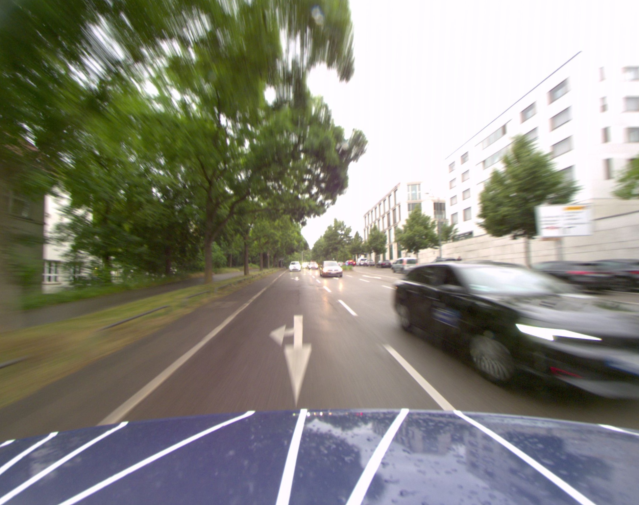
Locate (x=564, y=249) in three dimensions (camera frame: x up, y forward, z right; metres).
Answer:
(0.18, 25.55, 19.91)

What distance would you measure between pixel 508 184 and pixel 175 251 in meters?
26.7

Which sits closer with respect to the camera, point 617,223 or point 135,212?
point 135,212

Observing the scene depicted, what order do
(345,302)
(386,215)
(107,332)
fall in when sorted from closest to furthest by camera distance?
1. (107,332)
2. (345,302)
3. (386,215)

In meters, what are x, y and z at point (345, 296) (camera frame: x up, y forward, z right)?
(-1.92, 13.08, 1.09)

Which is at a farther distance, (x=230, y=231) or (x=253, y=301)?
(x=230, y=231)

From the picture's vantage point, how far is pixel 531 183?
2167 cm

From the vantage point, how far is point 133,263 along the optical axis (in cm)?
1810

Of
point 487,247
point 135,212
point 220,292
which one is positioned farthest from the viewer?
point 487,247

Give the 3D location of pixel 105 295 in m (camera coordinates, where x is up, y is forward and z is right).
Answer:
(-1.97, 13.16, -9.83)

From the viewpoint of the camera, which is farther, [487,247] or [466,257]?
[466,257]

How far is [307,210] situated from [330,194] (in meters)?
5.89

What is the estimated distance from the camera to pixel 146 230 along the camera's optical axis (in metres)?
20.1

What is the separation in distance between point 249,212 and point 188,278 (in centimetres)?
933

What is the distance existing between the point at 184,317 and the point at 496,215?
20.5 metres

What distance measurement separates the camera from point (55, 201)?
1349cm

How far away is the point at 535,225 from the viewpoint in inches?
837

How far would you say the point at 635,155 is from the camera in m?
29.2

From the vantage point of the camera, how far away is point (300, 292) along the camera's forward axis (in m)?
14.4

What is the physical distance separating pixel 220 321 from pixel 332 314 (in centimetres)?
331

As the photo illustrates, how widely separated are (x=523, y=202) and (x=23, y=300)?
3290 cm

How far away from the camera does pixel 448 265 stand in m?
30.0

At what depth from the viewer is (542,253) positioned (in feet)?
91.1
